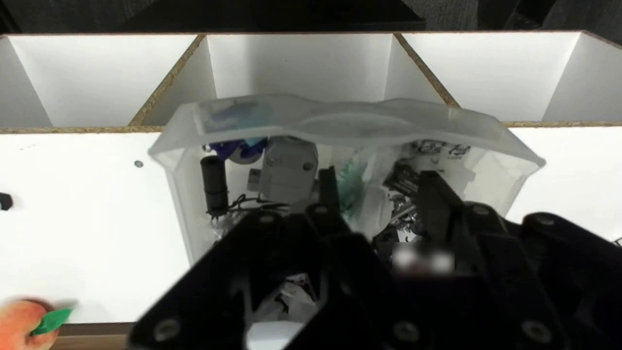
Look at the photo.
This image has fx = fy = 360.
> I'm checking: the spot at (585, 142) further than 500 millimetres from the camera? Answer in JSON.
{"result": false}
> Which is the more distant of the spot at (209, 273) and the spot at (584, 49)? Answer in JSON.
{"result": "spot at (584, 49)"}
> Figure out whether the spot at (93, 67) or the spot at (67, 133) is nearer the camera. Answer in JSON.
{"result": "spot at (67, 133)"}
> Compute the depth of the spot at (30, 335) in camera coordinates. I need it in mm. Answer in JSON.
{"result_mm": 421}
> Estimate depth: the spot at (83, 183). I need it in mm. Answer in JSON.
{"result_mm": 340}
